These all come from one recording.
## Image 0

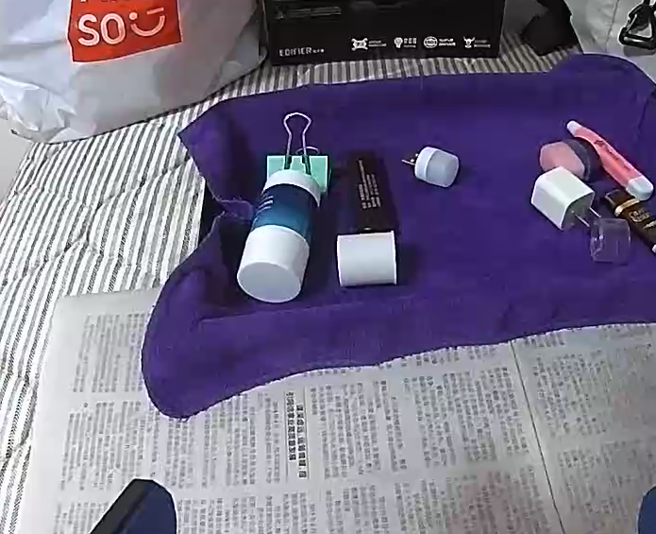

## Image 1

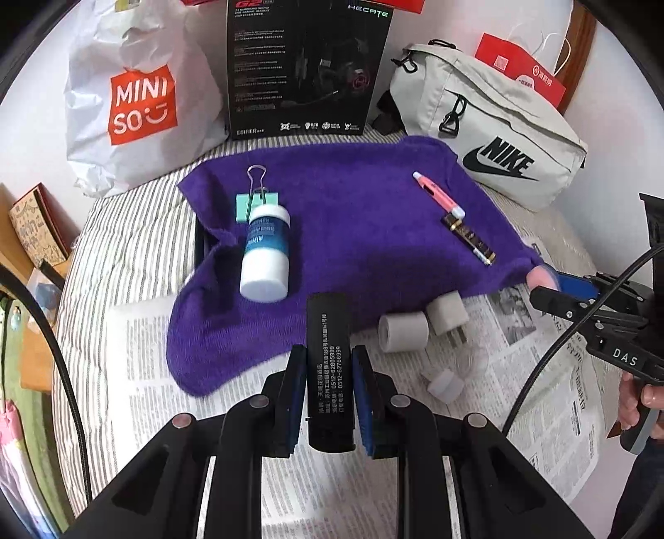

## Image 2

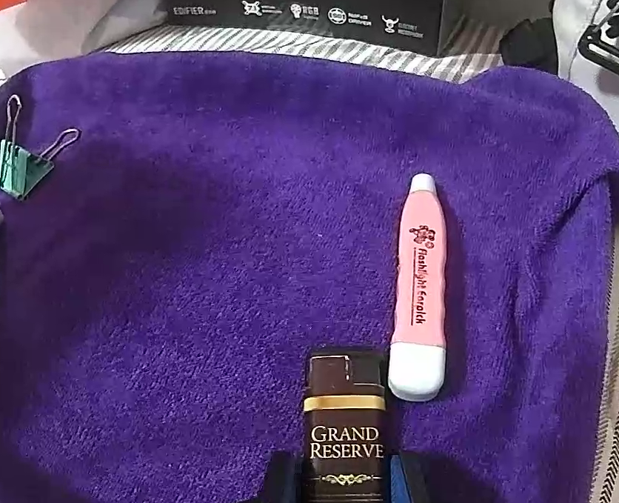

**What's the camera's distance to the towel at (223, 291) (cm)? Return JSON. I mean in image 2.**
{"estimate_cm": 15.7}

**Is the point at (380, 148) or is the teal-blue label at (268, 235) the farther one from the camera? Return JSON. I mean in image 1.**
{"estimate": "point at (380, 148)"}

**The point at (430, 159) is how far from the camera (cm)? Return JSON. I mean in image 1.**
{"estimate_cm": 30.5}

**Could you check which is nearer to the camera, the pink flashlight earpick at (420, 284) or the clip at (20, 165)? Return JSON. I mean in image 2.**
{"estimate": "pink flashlight earpick"}

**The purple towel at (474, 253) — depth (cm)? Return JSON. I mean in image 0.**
{"estimate_cm": 33.5}

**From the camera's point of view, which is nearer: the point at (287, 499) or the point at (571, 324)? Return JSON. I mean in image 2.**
{"estimate": "point at (287, 499)"}

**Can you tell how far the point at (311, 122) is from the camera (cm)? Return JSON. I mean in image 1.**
{"estimate_cm": 32.4}

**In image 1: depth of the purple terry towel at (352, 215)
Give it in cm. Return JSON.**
{"estimate_cm": 25.3}

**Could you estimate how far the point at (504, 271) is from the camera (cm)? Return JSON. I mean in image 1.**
{"estimate_cm": 20.6}

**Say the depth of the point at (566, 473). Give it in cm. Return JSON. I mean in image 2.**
{"estimate_cm": 8.3}

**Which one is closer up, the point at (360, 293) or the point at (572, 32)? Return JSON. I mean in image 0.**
{"estimate": "point at (360, 293)"}

